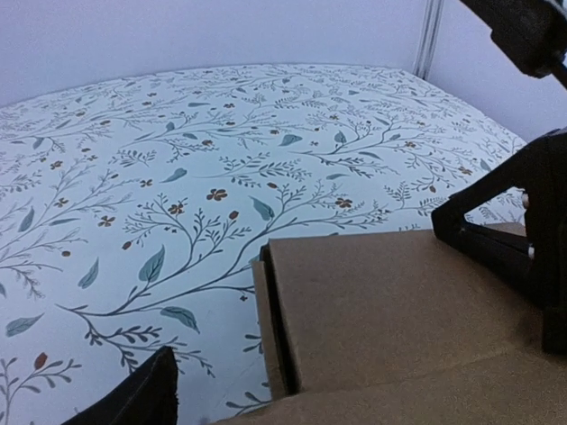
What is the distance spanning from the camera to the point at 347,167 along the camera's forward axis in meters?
0.30

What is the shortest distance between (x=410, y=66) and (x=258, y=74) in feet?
1.48

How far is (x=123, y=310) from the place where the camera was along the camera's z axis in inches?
6.29

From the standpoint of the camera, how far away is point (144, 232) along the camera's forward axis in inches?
8.25

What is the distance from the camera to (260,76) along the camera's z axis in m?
0.52

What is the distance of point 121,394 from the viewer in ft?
0.20

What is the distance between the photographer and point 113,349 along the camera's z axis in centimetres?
14.0

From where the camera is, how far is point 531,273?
0.09 metres

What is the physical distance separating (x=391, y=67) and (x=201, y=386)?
80.0cm

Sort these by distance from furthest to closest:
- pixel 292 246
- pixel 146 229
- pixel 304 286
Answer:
1. pixel 146 229
2. pixel 292 246
3. pixel 304 286

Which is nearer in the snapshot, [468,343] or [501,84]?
[468,343]

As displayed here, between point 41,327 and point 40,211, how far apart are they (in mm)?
125

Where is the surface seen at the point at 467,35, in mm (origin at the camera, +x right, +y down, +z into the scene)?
(431, -411, 548)

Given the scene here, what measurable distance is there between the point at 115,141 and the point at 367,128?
1.013 ft

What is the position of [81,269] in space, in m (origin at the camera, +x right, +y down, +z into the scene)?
(-0.138, 0.040, 0.177)

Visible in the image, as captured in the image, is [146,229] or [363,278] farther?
[146,229]

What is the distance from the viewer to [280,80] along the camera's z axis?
1.668ft

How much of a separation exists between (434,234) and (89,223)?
0.24 meters

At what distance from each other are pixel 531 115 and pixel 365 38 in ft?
1.35

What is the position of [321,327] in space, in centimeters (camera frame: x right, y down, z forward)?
(1.3, 3.9, 10.0)

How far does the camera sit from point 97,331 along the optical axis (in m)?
0.15

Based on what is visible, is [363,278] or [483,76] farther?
[483,76]

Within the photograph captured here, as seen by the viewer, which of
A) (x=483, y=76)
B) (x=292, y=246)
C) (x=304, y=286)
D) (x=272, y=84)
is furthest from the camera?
(x=483, y=76)
